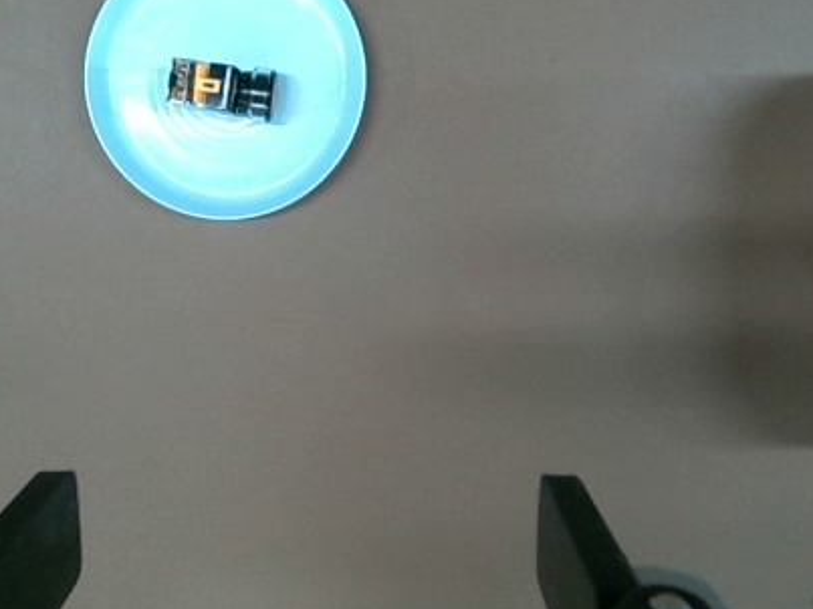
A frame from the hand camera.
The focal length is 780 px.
vertical gripper-frame offset to the light blue plate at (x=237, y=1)? up by 17.8 centimeters
What's the lateral misalignment of the light blue plate relative to the jaws? left by 7.1 centimeters
Estimate how much forward motion is left before the fingertips draw even with the light blue plate. 37.4 centimeters
